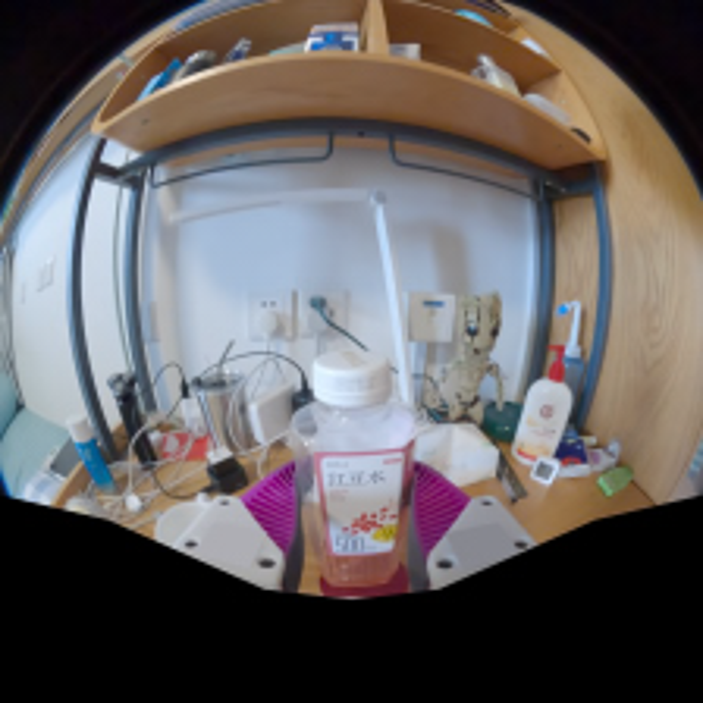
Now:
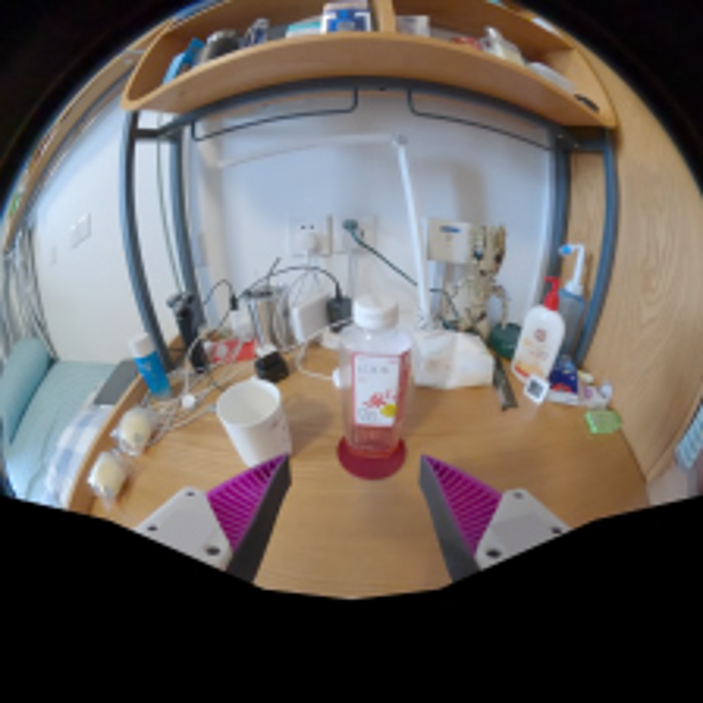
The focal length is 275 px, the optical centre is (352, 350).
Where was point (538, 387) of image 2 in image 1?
[547, 468]
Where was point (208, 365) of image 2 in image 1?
[155, 462]
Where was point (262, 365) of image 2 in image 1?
[215, 472]
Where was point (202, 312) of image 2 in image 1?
[151, 395]
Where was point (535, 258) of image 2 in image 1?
[521, 326]
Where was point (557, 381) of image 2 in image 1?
[564, 455]
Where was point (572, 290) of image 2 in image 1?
[570, 353]
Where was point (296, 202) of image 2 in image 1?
[257, 273]
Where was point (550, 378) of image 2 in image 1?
[557, 454]
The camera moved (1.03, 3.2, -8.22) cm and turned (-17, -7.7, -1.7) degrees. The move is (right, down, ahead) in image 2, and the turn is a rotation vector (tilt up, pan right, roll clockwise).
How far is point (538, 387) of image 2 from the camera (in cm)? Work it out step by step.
Same point in image 1: (547, 468)
Lens distortion: too large to triangulate
Estimated depth ≈ 37.2 cm
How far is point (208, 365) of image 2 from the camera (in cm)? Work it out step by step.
Same point in image 1: (155, 462)
Lens distortion: too large to triangulate
Estimated depth ≈ 47.8 cm
